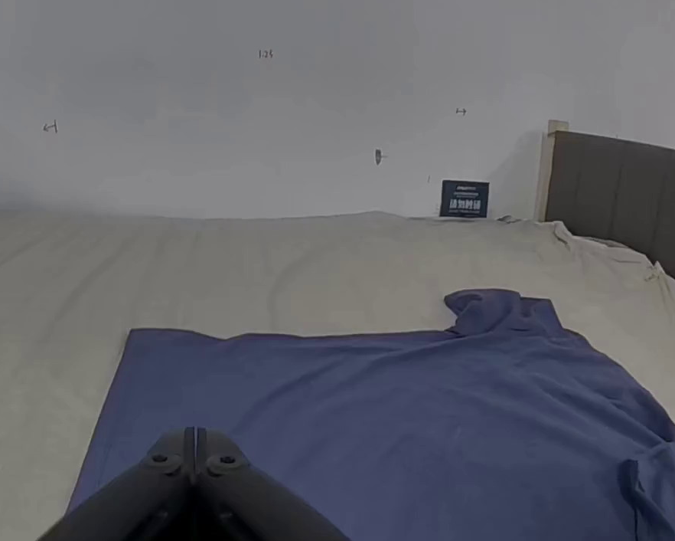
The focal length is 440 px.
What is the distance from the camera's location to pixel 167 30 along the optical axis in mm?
1017

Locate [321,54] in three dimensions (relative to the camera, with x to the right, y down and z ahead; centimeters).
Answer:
(-1.5, -60.4, 114.3)

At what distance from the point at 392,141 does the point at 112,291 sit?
941 mm

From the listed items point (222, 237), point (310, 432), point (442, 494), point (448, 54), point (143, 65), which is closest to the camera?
point (442, 494)

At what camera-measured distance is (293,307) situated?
2.103 feet

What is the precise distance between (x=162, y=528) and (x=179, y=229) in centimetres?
99.6

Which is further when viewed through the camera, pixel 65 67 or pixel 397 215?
pixel 397 215

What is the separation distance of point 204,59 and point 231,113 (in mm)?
172

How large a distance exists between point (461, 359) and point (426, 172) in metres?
0.894

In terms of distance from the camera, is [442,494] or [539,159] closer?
[442,494]

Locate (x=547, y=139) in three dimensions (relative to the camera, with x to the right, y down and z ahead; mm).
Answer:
(723, -405, 1334)

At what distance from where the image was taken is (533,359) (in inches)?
21.78

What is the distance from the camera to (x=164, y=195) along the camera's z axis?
45.94 inches

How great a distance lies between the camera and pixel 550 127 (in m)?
1.314

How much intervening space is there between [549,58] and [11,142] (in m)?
1.779

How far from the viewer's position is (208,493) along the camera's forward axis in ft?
0.263

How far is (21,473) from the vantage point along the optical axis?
26.6cm

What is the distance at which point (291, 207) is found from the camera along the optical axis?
126.7 centimetres

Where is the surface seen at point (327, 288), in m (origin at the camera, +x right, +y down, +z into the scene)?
(-0.015, 0.029, 0.722)

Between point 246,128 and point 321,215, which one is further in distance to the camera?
point 321,215

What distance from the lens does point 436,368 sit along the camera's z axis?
52.2 centimetres

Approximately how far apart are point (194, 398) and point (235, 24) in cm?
104.6

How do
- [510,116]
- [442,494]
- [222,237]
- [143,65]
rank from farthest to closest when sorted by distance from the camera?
[510,116]
[143,65]
[222,237]
[442,494]
